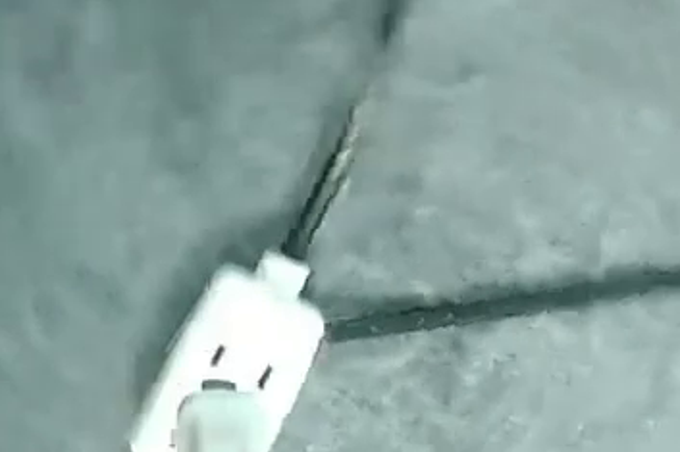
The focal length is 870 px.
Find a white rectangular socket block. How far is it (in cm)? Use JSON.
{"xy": [251, 333], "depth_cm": 19.7}
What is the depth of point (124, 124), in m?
0.200
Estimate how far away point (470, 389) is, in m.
0.219
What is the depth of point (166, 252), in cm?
20.7
